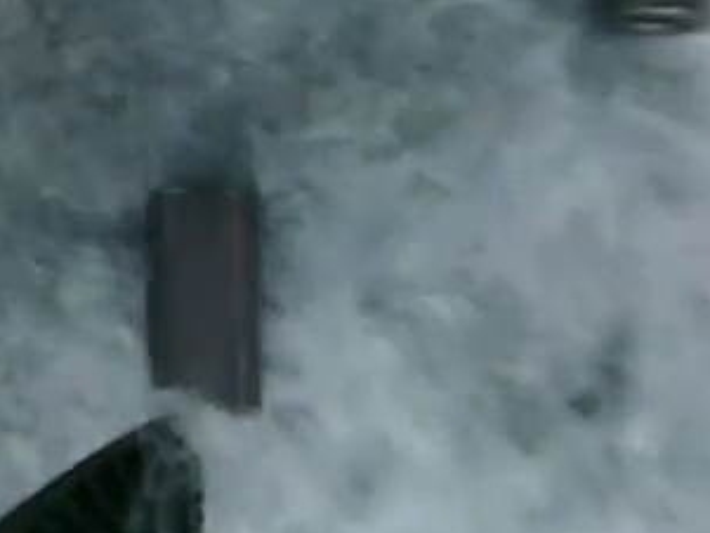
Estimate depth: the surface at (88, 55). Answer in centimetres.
The camera is 16.6cm from the surface at (88, 55).
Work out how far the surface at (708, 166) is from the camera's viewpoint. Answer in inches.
Depth: 7.2in.
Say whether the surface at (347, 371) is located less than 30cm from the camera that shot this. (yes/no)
Yes.
